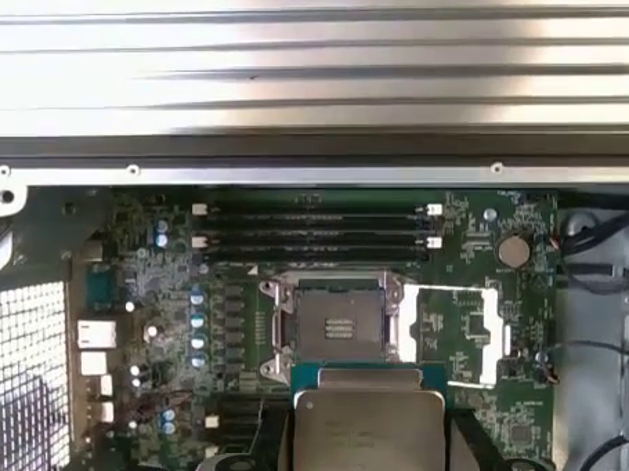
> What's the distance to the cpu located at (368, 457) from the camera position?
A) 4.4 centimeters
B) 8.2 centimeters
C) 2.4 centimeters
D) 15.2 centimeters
D
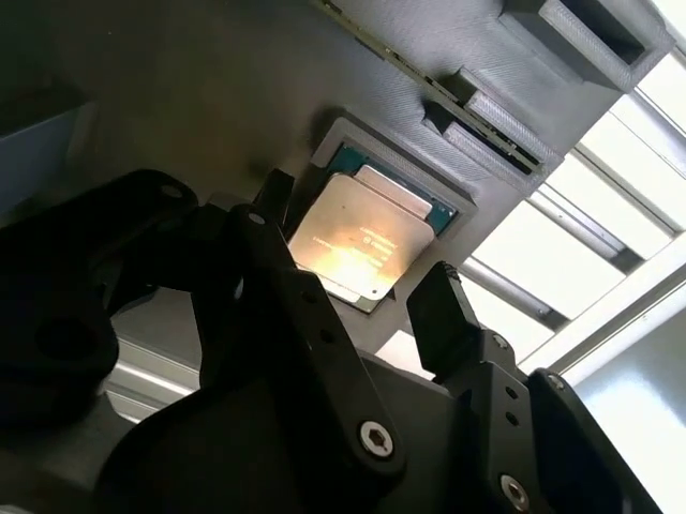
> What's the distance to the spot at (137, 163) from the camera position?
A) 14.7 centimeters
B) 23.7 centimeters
A
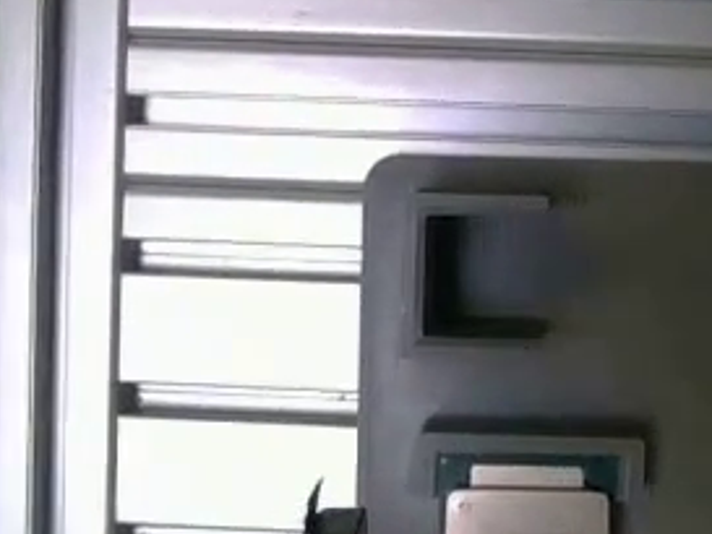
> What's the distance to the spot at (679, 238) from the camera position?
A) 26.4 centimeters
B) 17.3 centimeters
A
